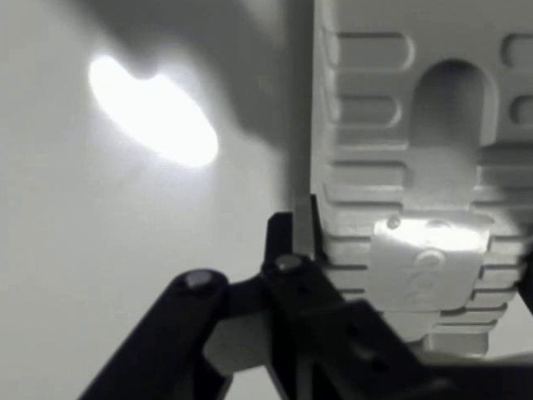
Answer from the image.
Q: I'd like to know the width of the glossy label. Report lengths in m.
A: 0.03
Q: How far do you reckon the glossy label at (432, 276) is from the eraser at (442, 127) (m)?
A: 0.04
Q: the depth at the eraser (m)?
A: 0.14
Q: Camera-to-glossy label range (m)?
A: 0.15
